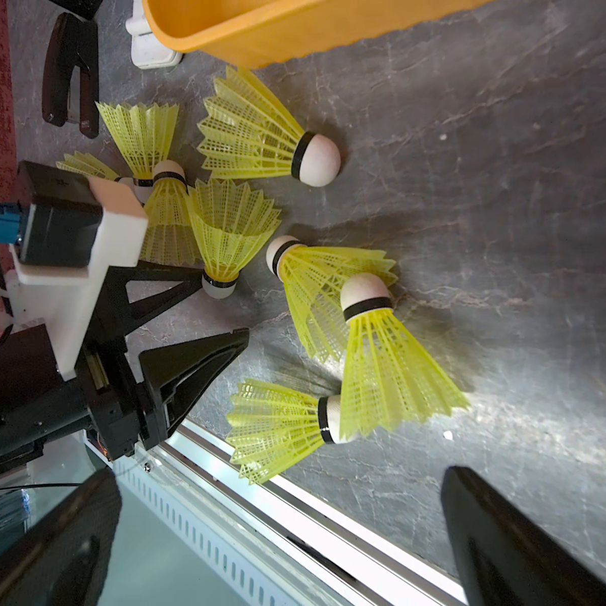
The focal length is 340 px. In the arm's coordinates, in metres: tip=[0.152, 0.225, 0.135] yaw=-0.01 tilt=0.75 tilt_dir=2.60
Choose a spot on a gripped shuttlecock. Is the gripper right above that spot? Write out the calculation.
Gripped shuttlecock: at (256, 144)
Spot straight below the gripper: (382, 404)
Gap right in the image ≈ -0.084 m
Gap up in the image ≈ 0.120 m
Image right, in the arm's axes = (cos(yaw), sin(yaw)) = (cos(-0.01), sin(-0.01)) = (1.000, -0.010)
Image up, in the arm's axes = (-sin(yaw), cos(yaw)) = (0.010, 1.000)
Move = gap right × image right + gap up × image up = -0.084 × (1.000, -0.010) + 0.120 × (0.010, 1.000) = (-0.083, 0.121) m
Goal = tip + move = (0.152, 0.225) + (-0.083, 0.121) = (0.069, 0.346) m
Distance to move = √((-0.083)² + 0.121²) = 0.147 m
Lined up (within 0.02 m)? 0.147 ≥ 0.02, so no
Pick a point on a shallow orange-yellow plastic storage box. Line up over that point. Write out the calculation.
Shallow orange-yellow plastic storage box: at (250, 32)
Spot straight below the gripper: (382, 404)
Gap right in the image ≈ -0.070 m
Gap up in the image ≈ 0.162 m
Image right, in the arm's axes = (cos(yaw), sin(yaw)) = (cos(-0.01), sin(-0.01)) = (1.000, -0.010)
Image up, in the arm's axes = (-sin(yaw), cos(yaw)) = (0.010, 1.000)
Move = gap right × image right + gap up × image up = -0.070 × (1.000, -0.010) + 0.162 × (0.010, 1.000) = (-0.068, 0.163) m
Goal = tip + move = (0.152, 0.225) + (-0.068, 0.163) = (0.084, 0.388) m
Distance to move = √((-0.068)² + 0.163²) = 0.177 m
Already lined up (within 0.02 m)? 0.177 ≥ 0.02, so no
